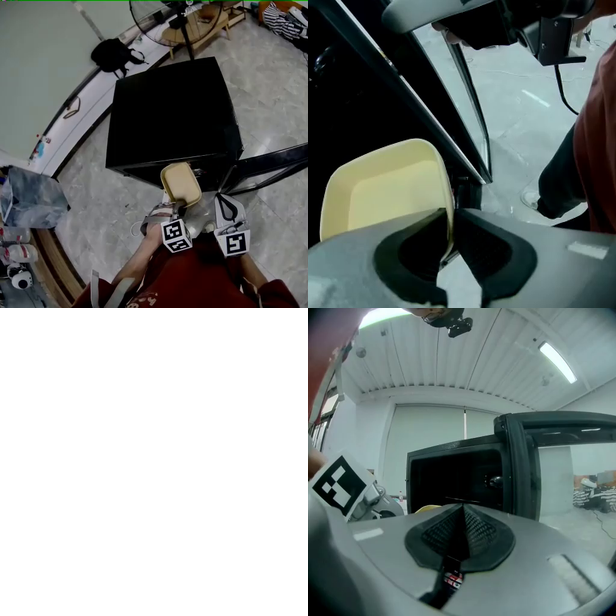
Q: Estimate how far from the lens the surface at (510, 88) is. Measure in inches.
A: Measured from the camera, the surface at (510, 88) is 45.8in away.
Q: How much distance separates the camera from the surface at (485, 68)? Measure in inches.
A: In camera coordinates, the surface at (485, 68) has a depth of 55.0in.
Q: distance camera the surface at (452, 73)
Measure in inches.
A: The range from the camera to the surface at (452, 73) is 16.6in.
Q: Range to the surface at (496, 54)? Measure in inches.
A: The depth of the surface at (496, 54) is 57.2in.
